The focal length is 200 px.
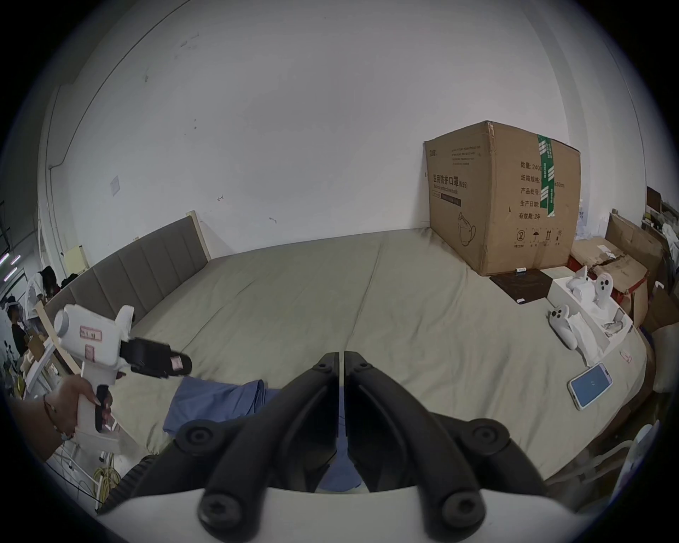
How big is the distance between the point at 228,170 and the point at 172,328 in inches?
37.48

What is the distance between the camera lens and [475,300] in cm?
46.6

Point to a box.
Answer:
(585, 305)

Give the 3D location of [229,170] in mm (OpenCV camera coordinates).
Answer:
(-671, -620, 1011)

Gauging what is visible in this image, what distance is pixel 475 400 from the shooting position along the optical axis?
244mm

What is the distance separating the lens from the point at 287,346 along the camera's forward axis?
1.443 ft

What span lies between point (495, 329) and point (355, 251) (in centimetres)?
64.6

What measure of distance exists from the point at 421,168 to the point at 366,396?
116.1 cm

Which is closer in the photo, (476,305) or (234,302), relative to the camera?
(476,305)

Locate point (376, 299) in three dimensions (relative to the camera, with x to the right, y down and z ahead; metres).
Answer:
(0.105, 0.079, 0.553)

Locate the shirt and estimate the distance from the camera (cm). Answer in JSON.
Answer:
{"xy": [215, 400], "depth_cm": 30.6}

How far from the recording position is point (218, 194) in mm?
1083

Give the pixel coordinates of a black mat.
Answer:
[522, 284]

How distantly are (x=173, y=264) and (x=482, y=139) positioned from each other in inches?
60.25

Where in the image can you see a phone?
(589, 384)

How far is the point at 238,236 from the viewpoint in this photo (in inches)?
47.67

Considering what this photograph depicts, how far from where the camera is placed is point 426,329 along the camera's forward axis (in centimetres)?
42.0

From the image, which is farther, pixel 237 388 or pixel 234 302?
pixel 234 302

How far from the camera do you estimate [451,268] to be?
0.64 metres

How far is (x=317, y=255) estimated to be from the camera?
36.39 inches

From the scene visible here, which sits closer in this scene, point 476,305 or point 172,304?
point 476,305
